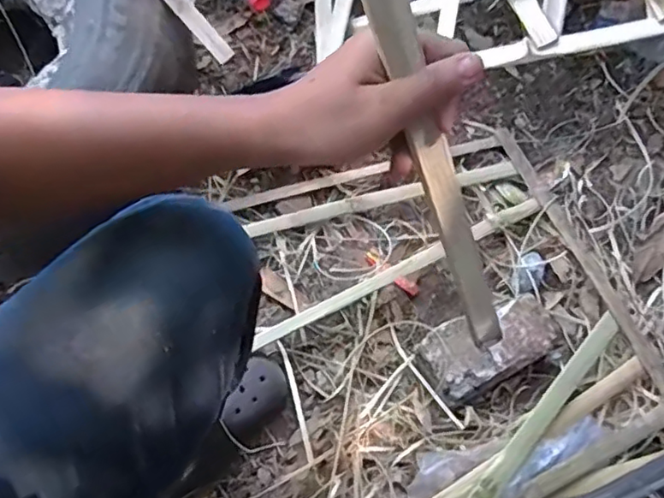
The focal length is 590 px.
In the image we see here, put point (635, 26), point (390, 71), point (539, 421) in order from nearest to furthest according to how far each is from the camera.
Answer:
point (390, 71), point (539, 421), point (635, 26)

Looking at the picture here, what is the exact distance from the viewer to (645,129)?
0.914 meters

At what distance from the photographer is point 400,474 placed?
28.75 inches

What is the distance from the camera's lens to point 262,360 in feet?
2.465

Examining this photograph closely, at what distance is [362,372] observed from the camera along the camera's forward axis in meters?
0.792

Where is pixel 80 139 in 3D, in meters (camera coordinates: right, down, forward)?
(-0.141, -0.062, 0.327)

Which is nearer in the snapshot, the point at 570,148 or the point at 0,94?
the point at 0,94

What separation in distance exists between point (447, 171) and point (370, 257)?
49.0cm

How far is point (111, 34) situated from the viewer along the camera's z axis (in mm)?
714

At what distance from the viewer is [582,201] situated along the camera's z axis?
0.865m

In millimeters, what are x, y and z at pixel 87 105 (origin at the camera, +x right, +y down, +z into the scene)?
(-138, -81, 330)

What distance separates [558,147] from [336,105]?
68.8cm

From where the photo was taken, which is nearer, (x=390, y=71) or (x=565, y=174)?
(x=390, y=71)

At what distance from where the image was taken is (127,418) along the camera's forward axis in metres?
0.369

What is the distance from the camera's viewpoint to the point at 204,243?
36.7 centimetres

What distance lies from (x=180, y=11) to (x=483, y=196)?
489 millimetres

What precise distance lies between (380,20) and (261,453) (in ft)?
2.005

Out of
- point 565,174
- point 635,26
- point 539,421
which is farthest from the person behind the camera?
point 565,174

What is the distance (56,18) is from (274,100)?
2.052ft

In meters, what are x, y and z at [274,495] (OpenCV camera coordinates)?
(-0.071, 0.306, 0.724)

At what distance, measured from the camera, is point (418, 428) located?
0.749m

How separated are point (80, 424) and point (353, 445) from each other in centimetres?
45.3
